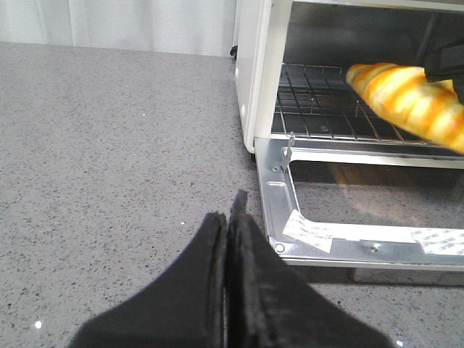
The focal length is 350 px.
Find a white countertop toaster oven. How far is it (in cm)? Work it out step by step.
Location: (359, 195)
Endpoints: (244, 141), (426, 141)
Apparent size = 426 - 244 = 182 px
Real size ~ 20.8 cm
Distance from the camera = focal length * real size / apparent size = 350 * 20.8 / 182 = 40.0 cm
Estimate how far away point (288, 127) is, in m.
0.42
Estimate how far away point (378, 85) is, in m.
0.36
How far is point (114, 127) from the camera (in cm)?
46.5
